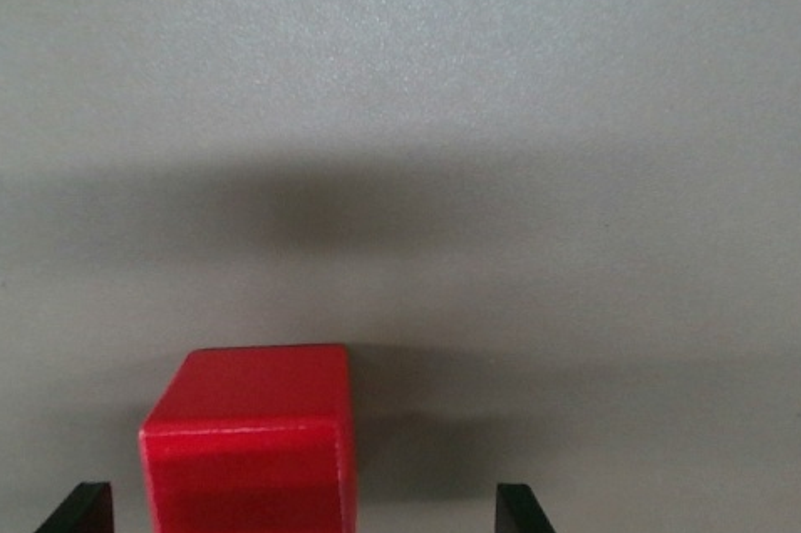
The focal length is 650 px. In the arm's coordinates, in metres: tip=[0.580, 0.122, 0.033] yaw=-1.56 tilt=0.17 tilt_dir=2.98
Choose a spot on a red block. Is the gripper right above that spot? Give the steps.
Red block: at (250, 468)
Where the gripper would land: (306, 499)
Offset right in the picture ≈ -0.011 m
Offset up in the picture ≈ 0.016 m
Picture right, in the arm's axes = (cos(yaw), sin(yaw)) = (cos(-1.56), sin(-1.56)) = (0.011, -1.000)
Picture up, in the arm's axes = (-sin(yaw), cos(yaw)) = (1.000, 0.011)
Move = offset right × picture right + offset up × picture up = -0.011 × (0.011, -1.000) + 0.016 × (1.000, 0.011) = (0.016, 0.011) m
Goal = tip + move = (0.580, 0.122) + (0.016, 0.011) = (0.596, 0.133) m
Distance to move = √(0.016² + 0.011²) = 0.019 m
Lined up (within 0.02 m)? 0.019 < 0.02, so yes
